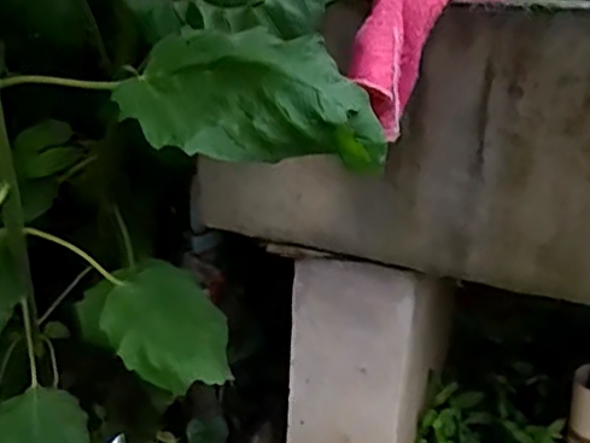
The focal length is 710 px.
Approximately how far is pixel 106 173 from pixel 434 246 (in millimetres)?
466

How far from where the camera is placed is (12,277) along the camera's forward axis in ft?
2.376

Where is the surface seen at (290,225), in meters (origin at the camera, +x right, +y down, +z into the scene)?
(-0.005, 0.004, 0.751)

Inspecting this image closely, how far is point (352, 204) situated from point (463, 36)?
0.187m

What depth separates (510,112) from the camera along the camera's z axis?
60.2 centimetres

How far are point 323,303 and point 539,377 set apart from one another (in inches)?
16.55

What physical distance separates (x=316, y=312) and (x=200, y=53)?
0.331 metres

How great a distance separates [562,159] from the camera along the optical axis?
0.600 m

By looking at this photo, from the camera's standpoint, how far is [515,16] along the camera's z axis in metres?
0.575

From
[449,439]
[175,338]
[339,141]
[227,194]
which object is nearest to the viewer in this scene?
[339,141]

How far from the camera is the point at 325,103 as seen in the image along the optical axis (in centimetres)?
45.7

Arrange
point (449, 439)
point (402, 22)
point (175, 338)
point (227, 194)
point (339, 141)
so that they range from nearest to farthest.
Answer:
point (339, 141), point (402, 22), point (175, 338), point (227, 194), point (449, 439)

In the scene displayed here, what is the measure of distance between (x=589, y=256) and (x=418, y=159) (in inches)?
6.59

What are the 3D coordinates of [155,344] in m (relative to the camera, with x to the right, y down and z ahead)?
(-0.131, 0.115, 0.664)

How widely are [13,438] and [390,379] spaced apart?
41.5cm

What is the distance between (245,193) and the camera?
2.453ft

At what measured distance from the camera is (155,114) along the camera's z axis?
1.625ft

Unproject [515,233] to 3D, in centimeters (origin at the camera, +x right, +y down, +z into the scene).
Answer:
(19.7, 1.1, 64.3)

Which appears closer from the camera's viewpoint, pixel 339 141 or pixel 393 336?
pixel 339 141

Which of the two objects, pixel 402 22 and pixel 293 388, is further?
pixel 293 388

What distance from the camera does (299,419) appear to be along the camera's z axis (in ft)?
2.642

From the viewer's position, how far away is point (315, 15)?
61.5cm

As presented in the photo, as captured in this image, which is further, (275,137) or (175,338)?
(175,338)
